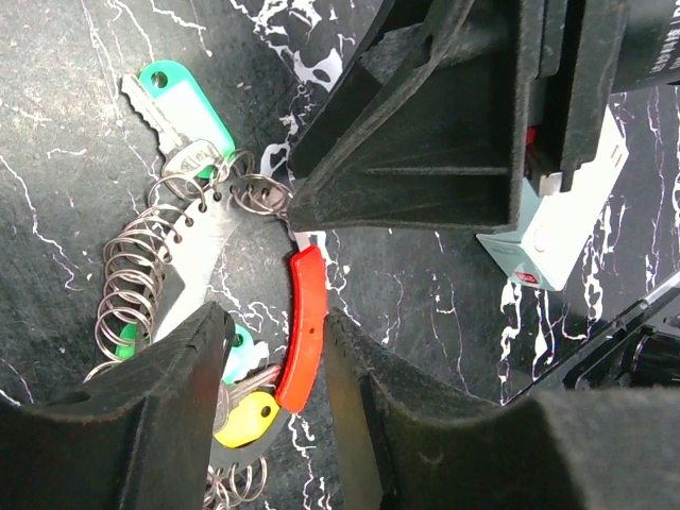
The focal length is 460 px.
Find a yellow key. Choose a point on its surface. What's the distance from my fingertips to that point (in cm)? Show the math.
Where the fingertips would meet: pixel (271, 314), depth: about 14.9 cm
Yellow key: pixel (251, 419), depth: about 21.4 cm
Ahead = object depth - fingertip depth = 21.4 - 14.9 = 6.5 cm
Right of the fingertips: about -1.0 cm
Down from the fingertips: about 5.7 cm
Total distance = sqrt(ahead^2 + right^2 + down^2) = sqrt(6.5^2 + (-1.0)^2 + 5.7^2) = 8.7 cm
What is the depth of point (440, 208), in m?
0.163
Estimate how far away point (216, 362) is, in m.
0.130
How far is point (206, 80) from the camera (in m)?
0.188
